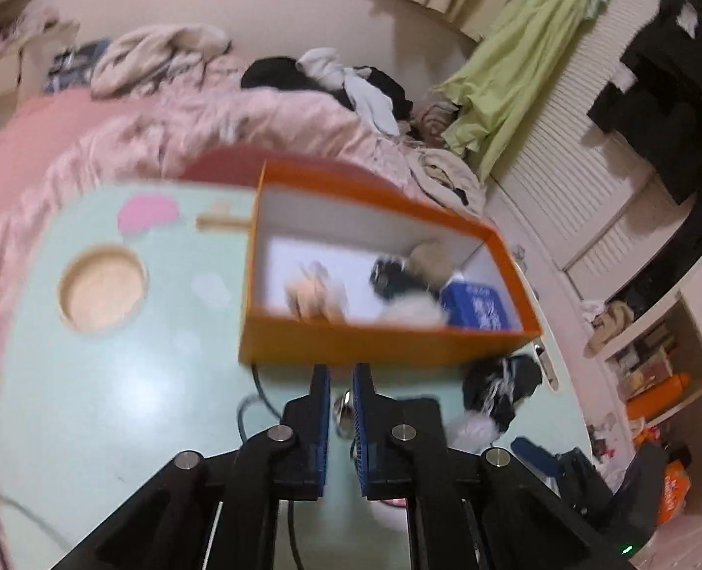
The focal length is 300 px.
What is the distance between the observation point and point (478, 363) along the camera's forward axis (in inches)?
9.90

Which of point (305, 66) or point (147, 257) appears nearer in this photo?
point (147, 257)

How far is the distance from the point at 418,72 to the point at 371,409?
1.572 meters

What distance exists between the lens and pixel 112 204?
208 millimetres

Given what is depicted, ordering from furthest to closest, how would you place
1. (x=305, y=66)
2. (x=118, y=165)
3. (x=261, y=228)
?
(x=305, y=66) > (x=118, y=165) > (x=261, y=228)

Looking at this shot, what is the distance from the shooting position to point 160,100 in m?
0.643

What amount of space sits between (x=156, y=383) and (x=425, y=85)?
1556 millimetres

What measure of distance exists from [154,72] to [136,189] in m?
0.942

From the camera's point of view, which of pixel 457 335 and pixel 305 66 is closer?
pixel 457 335

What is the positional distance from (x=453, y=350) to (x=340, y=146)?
1.576 feet

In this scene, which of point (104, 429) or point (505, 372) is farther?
point (505, 372)

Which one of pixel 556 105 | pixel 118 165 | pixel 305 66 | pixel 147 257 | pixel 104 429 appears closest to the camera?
pixel 104 429

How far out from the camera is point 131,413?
0.135 metres

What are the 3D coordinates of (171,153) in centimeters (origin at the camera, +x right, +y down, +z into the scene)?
(-30.5, -22.9, 41.8)

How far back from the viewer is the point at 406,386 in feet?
0.741

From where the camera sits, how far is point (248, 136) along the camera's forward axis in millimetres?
474

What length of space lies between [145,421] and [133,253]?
0.428ft

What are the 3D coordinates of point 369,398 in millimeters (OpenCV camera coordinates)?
(6, 36, 91)

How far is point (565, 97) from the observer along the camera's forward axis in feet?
2.258

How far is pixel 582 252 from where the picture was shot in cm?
74.3

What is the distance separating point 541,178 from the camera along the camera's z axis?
0.844 m

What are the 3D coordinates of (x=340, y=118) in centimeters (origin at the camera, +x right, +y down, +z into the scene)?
(-1.9, -33.7, 54.9)

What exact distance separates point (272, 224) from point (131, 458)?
0.707ft
